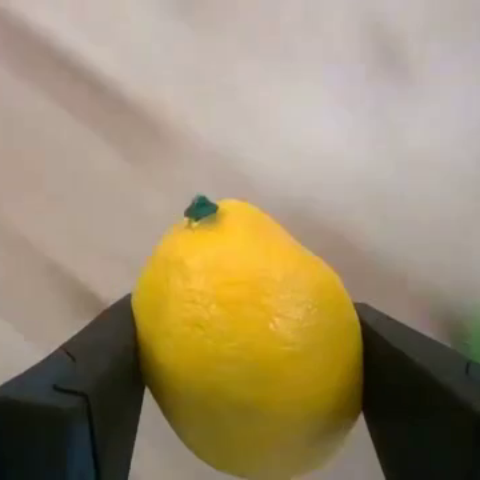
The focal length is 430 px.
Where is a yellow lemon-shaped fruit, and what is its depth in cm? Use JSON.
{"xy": [250, 328], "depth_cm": 7.6}
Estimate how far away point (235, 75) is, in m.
0.19
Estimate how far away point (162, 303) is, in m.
0.08
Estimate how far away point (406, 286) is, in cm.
17.8
